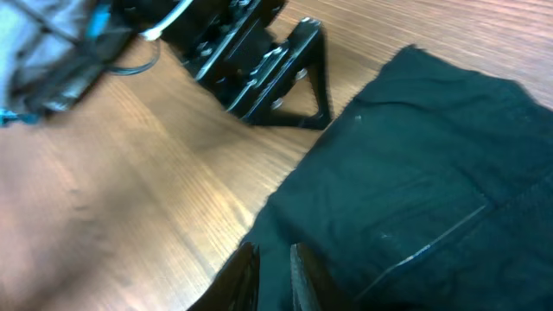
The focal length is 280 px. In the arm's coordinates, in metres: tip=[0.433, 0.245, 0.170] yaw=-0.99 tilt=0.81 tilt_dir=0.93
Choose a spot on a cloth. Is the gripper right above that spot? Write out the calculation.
Cloth: at (415, 174)
Spot straight below the gripper: (338, 251)
Gap right in the picture ≈ 0.068 m
Gap up in the picture ≈ 0.064 m
Picture right, in the arm's axes = (cos(yaw), sin(yaw)) = (cos(-0.99), sin(-0.99)) = (0.549, -0.836)
Picture up, in the arm's axes = (-sin(yaw), cos(yaw)) = (0.836, 0.549)
Move = gap right × picture right + gap up × picture up = 0.068 × (0.549, -0.836) + 0.064 × (0.836, 0.549) = (0.091, -0.022) m
New position = tip + move = (0.433, 0.245) + (0.091, -0.022) = (0.524, 0.223) m
Length of the move = √(0.091² + (-0.022)²) = 0.094 m
Lined up (within 0.02 m)? 0.094 ≥ 0.02, so no
